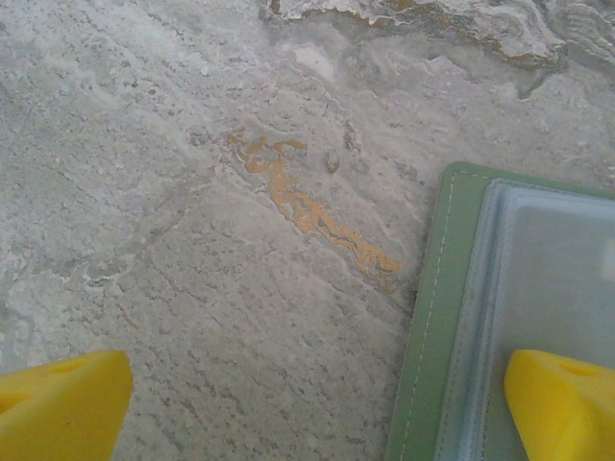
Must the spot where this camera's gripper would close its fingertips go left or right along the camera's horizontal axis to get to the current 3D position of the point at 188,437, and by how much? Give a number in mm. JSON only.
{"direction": "left", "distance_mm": 39}

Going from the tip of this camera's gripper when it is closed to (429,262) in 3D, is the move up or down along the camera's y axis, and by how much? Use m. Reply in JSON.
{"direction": "up", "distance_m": 0.026}

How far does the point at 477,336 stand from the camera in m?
0.100

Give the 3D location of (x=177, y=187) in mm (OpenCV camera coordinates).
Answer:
(-46, -15, 129)

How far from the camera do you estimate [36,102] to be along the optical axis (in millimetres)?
145

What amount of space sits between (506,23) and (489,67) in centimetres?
1.7

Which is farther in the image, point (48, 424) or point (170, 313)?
point (170, 313)

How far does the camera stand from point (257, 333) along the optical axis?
11.6 cm

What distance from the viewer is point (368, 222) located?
117 mm

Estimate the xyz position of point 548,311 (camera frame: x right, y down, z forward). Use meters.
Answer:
(0.063, 0.021, 0.099)

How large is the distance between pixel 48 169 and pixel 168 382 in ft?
0.297

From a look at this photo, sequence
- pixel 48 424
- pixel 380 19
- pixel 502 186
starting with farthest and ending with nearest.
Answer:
pixel 380 19 > pixel 502 186 > pixel 48 424

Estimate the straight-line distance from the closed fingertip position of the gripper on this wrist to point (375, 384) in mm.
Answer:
24

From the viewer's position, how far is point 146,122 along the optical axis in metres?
0.136

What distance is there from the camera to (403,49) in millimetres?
126

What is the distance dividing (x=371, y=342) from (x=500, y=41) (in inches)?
4.12

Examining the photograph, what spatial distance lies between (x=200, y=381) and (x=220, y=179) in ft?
0.214

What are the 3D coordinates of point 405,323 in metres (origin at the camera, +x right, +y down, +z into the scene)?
(0.027, 0.027, 0.110)

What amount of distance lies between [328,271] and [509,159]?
0.213 ft

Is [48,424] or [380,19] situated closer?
[48,424]

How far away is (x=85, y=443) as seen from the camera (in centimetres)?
7.7

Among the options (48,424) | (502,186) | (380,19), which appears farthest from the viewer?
(380,19)

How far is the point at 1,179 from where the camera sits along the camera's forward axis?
0.141 meters

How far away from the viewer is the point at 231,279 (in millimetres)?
120

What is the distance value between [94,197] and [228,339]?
7.1cm

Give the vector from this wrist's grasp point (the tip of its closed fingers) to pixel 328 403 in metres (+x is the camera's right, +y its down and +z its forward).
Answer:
(0.003, 0.015, 0.016)
